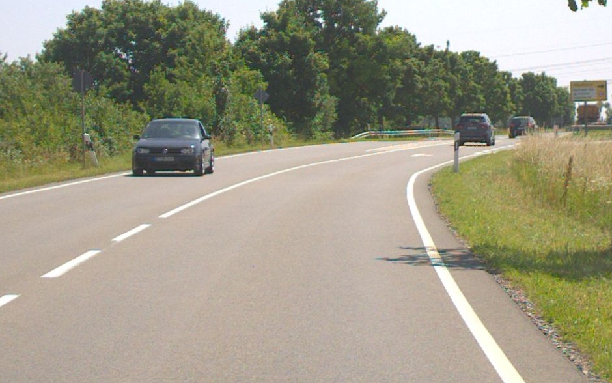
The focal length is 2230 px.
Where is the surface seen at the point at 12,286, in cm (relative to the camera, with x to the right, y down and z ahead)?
(-252, 81, 1916)

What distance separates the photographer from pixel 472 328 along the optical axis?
15.9m

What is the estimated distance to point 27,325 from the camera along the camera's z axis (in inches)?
620

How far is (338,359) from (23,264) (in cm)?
869

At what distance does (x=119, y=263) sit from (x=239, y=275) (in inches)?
82.6

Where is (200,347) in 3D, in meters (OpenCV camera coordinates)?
(-0.68, 1.00, 14.40)

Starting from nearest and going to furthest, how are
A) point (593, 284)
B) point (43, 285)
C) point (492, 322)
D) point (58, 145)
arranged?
point (492, 322) < point (43, 285) < point (593, 284) < point (58, 145)

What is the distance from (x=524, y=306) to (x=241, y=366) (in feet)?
15.6

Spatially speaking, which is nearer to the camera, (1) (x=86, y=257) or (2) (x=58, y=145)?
(1) (x=86, y=257)

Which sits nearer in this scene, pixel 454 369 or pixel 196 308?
pixel 454 369

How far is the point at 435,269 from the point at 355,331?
6086mm

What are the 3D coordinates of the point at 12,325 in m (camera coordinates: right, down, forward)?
(-2.07, 0.94, 15.74)

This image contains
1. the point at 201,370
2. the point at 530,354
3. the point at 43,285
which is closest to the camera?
the point at 201,370

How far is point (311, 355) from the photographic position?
46.0 ft

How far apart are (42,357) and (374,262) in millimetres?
9093

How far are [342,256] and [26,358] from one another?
10.2 meters

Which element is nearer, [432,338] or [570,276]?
[432,338]

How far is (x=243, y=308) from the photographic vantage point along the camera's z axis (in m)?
17.3

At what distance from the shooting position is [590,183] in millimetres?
35646

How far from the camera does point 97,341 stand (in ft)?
49.2

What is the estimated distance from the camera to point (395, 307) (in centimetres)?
1745

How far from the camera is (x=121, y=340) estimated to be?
14.8m

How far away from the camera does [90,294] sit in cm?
1853
